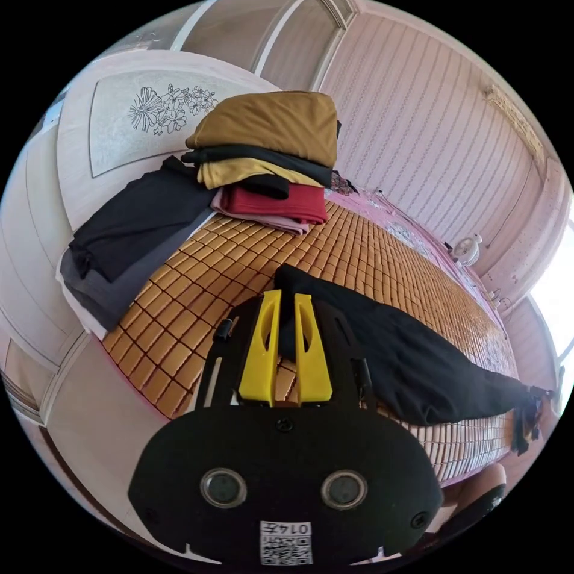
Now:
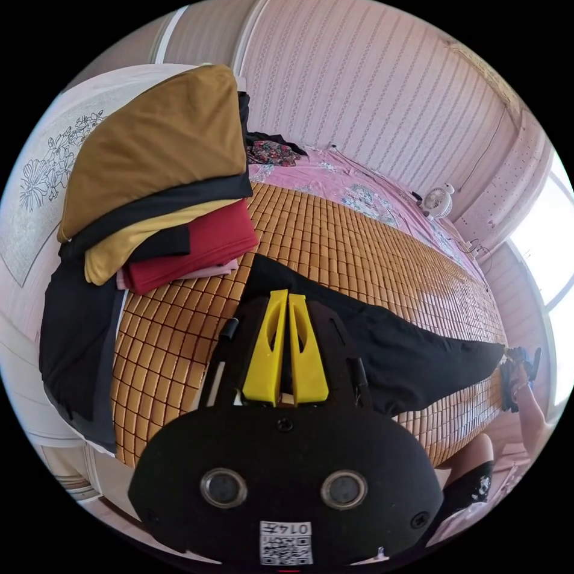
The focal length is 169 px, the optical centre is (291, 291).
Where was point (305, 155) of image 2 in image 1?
[356, 191]
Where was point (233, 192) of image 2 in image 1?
[323, 177]
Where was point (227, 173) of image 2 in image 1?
[324, 162]
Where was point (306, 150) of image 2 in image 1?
[357, 189]
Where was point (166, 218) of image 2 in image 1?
[281, 169]
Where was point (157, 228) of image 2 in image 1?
[274, 171]
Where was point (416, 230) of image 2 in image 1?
[445, 267]
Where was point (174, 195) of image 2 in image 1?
[291, 159]
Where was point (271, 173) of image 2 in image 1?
[330, 194]
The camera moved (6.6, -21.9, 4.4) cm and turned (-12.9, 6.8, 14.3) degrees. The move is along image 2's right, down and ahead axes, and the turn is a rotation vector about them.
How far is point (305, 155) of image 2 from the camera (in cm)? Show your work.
In image 1: (356, 191)
Lens distortion: too large to triangulate
Depth by eye ≈ 111.4 cm
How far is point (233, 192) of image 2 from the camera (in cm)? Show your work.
In image 1: (323, 177)
Lens distortion: too large to triangulate
Depth by eye ≈ 29.0 cm
